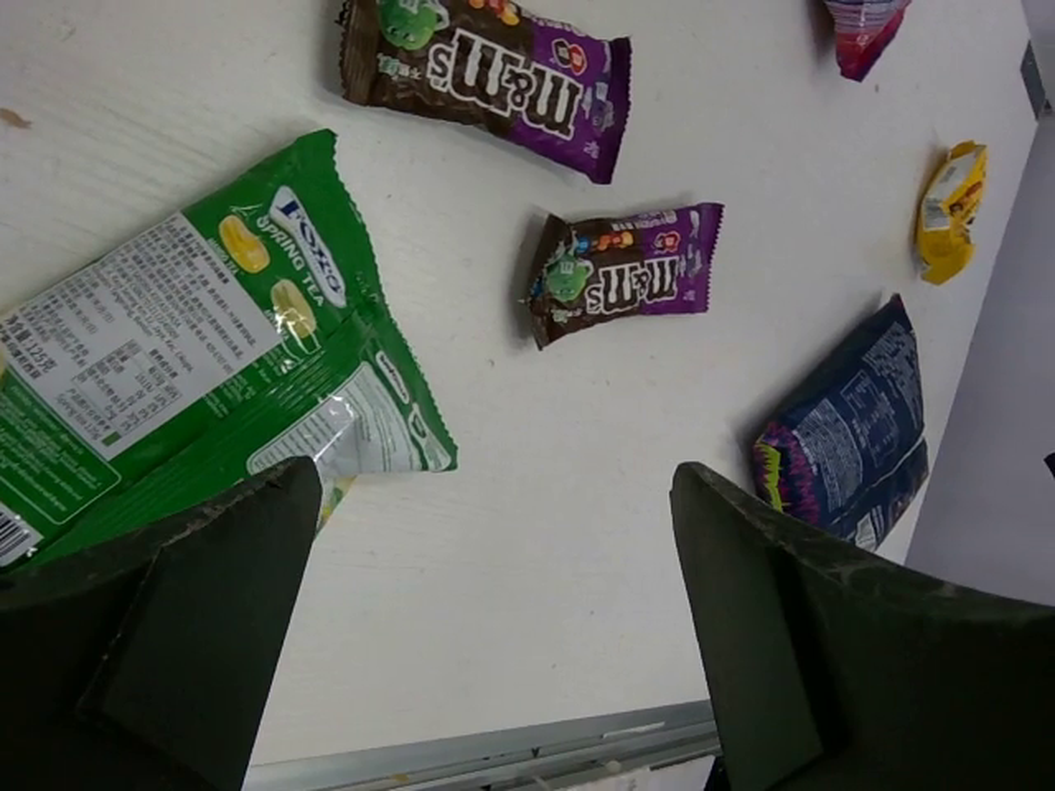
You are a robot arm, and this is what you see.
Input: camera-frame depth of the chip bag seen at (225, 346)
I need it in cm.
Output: Around 19.4 cm.
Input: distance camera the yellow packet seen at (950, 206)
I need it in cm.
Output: Around 55.4 cm.
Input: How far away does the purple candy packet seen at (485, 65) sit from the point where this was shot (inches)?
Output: Around 9.6 in.
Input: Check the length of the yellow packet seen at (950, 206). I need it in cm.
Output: Around 11.9 cm.
